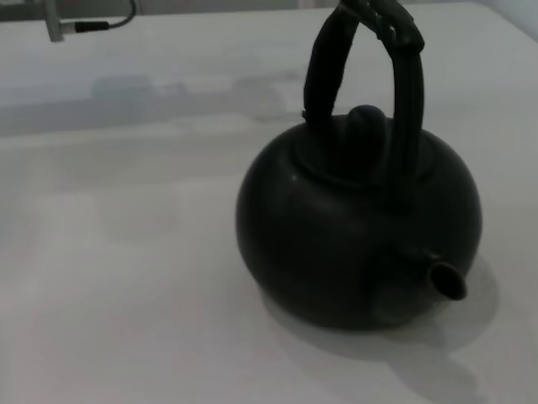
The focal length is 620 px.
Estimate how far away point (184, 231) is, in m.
0.39
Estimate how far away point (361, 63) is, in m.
0.59
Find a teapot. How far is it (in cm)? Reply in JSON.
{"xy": [358, 230], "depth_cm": 27.2}
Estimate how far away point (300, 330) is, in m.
0.33
